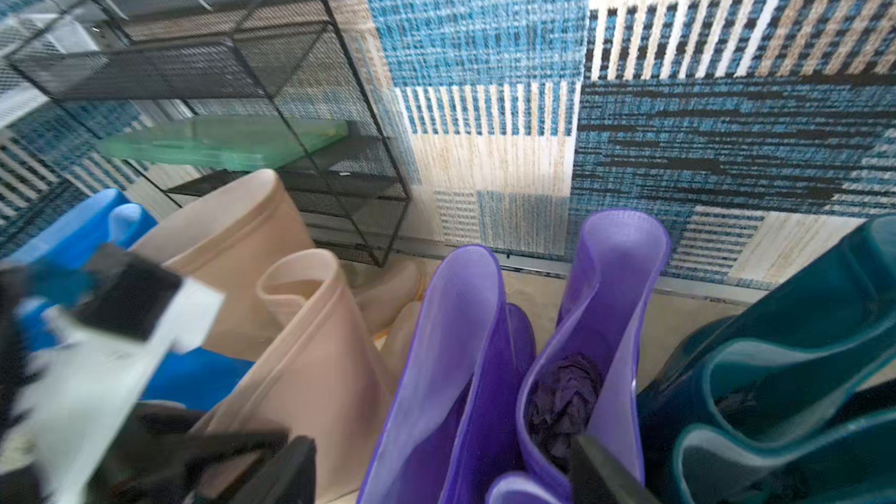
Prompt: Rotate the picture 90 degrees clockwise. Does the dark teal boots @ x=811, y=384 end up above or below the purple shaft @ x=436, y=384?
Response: Below

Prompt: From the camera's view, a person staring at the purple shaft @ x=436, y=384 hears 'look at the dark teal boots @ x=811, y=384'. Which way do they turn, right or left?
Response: Right

